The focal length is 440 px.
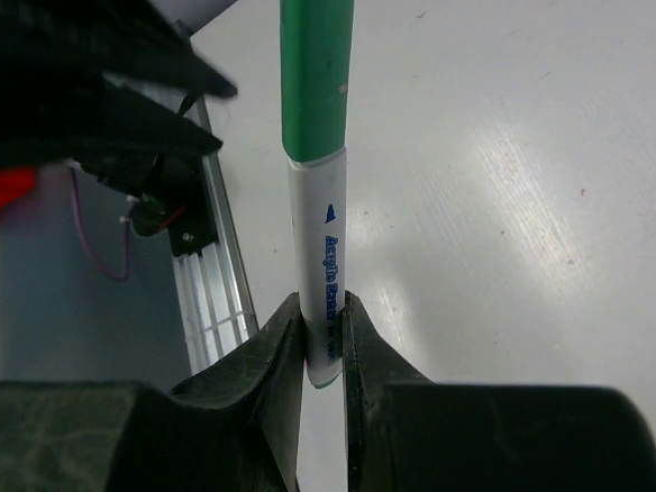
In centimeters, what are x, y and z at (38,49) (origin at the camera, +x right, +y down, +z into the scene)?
(-11.3, -7.7, 17.5)

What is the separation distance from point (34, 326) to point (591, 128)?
31.40 inches

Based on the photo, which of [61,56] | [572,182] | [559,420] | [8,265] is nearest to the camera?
[559,420]

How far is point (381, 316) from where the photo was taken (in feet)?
1.451

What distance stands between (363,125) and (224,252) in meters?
0.229

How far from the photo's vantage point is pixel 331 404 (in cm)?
44.3

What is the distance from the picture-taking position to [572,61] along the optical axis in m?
0.416

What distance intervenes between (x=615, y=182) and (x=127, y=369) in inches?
23.41

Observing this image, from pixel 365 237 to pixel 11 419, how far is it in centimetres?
44.3

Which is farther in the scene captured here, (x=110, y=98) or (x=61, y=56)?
(x=110, y=98)

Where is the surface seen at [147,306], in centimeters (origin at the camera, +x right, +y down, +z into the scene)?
(-24.0, 8.0, 59.3)

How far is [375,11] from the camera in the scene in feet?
1.777

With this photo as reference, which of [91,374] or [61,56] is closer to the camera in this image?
[61,56]

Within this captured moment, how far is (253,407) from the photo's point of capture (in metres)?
0.065

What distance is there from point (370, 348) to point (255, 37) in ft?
2.077

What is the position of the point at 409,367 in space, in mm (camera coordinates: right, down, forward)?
(16, 24, 87)

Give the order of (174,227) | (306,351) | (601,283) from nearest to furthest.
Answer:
(306,351), (601,283), (174,227)

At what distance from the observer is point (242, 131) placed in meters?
0.596

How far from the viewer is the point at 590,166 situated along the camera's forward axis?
386 millimetres

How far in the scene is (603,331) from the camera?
0.351 metres

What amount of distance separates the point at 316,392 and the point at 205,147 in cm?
30.4

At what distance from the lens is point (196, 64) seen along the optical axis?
211 millimetres

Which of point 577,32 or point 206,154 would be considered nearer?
point 206,154
